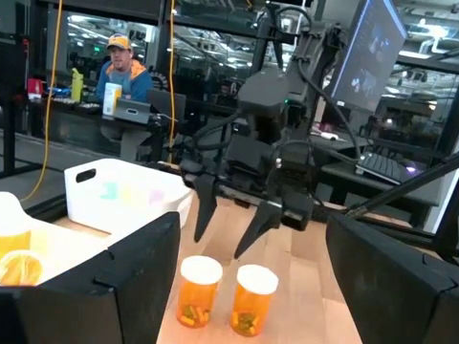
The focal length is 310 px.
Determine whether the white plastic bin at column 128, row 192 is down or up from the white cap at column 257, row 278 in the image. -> Up
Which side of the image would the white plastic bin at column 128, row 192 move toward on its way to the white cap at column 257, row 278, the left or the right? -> Right
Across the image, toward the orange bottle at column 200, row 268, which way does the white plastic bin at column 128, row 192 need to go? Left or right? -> Right
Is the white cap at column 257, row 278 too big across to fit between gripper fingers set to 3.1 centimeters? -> Yes
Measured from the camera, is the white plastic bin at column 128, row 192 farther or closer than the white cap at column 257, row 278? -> Farther
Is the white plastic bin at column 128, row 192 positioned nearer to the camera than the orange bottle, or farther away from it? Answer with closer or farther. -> Farther
